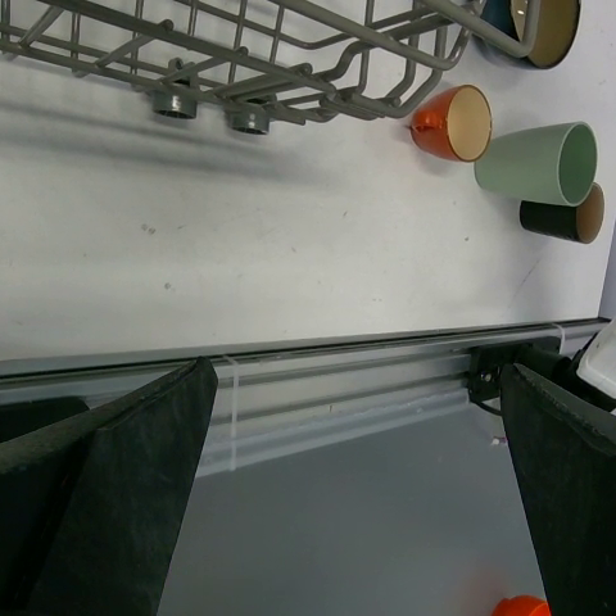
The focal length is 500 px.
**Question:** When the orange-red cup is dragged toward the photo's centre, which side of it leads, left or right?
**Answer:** Left.

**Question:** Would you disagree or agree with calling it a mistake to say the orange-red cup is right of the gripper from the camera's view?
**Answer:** Disagree.

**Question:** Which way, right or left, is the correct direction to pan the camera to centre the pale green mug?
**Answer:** Right.

